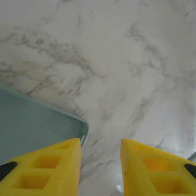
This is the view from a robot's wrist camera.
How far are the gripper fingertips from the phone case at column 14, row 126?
The distance separating the phone case at column 14, row 126 from the fingertips is 6.6 centimetres.
